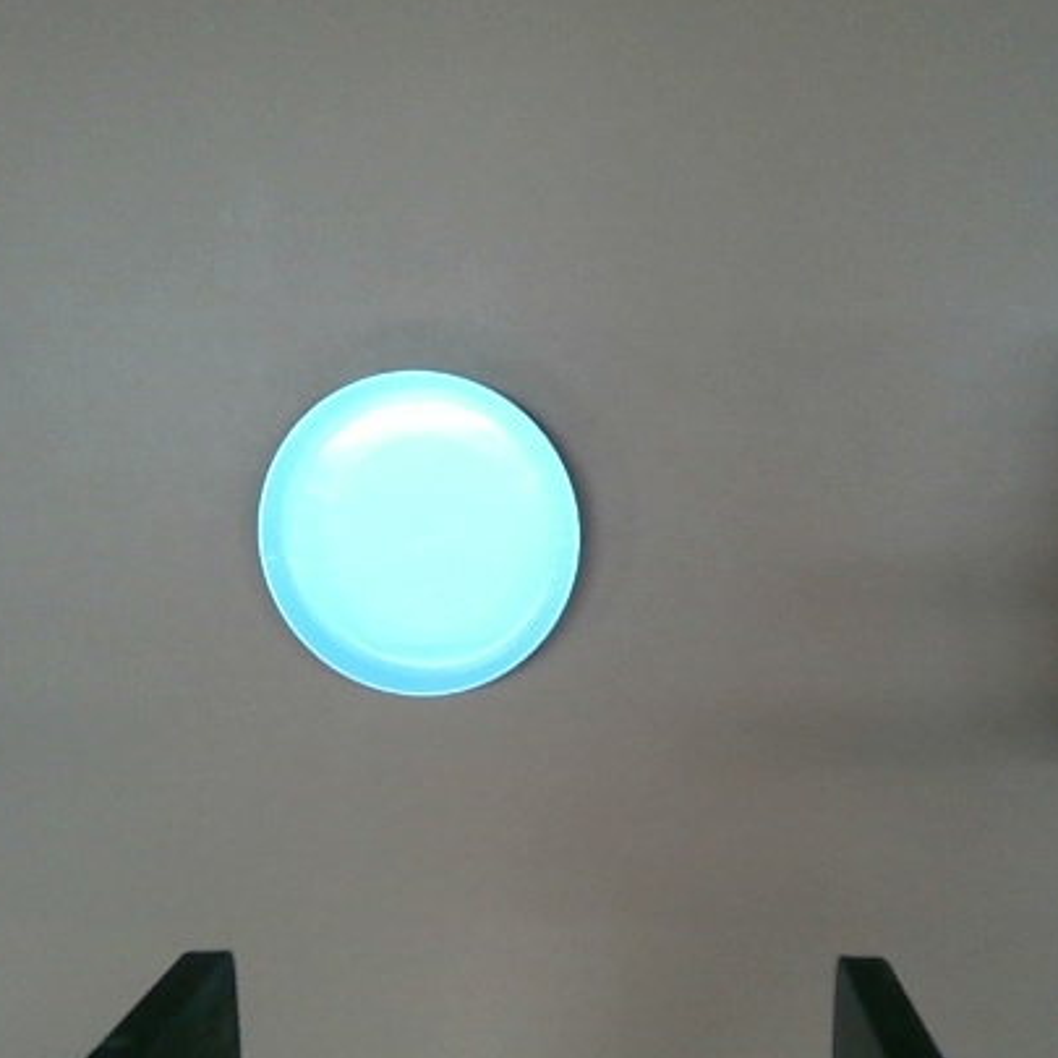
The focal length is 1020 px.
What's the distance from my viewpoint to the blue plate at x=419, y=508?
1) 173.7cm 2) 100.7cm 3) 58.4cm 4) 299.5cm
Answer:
3
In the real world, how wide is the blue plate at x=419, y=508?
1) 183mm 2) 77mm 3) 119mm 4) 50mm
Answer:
1
